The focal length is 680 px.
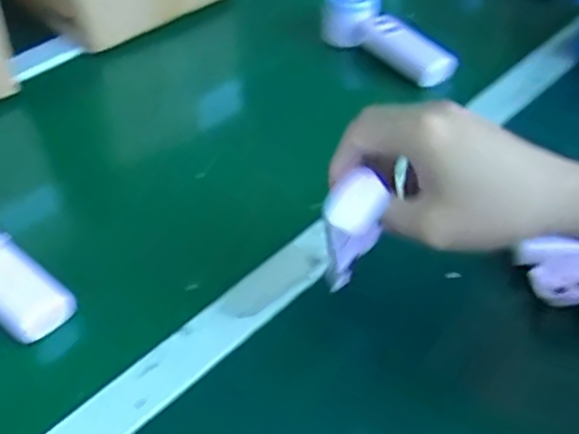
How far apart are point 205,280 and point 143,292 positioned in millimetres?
122

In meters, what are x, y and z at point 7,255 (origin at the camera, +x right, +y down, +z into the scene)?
(-0.208, 0.029, 0.499)

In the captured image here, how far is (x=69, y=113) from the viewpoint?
806mm

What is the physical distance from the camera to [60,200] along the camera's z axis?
82.2cm

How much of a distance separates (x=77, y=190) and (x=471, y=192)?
616mm

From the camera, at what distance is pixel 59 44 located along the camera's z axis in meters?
0.78

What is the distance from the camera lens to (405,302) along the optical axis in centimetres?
58.3

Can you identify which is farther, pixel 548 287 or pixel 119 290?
pixel 119 290

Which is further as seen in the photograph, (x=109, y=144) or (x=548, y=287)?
(x=109, y=144)

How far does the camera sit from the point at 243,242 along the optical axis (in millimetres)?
1053

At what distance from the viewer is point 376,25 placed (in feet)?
2.41

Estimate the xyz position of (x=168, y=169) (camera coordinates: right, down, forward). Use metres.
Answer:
(-0.169, -0.066, 0.948)

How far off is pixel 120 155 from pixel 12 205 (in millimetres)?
169

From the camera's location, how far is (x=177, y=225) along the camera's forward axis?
982mm

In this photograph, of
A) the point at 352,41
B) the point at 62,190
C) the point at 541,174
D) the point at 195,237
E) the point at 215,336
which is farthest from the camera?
the point at 195,237

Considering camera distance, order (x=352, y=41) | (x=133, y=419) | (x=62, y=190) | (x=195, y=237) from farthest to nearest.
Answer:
(x=195, y=237) → (x=62, y=190) → (x=352, y=41) → (x=133, y=419)

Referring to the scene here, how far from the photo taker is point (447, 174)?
1.189 feet

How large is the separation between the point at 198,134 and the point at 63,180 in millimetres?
201

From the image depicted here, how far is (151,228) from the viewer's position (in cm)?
95.9

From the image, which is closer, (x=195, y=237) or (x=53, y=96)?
(x=53, y=96)

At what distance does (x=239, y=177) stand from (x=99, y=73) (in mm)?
271

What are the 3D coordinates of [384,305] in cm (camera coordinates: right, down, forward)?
(8.2, 7.8, 59.5)

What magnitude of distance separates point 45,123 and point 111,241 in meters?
0.19
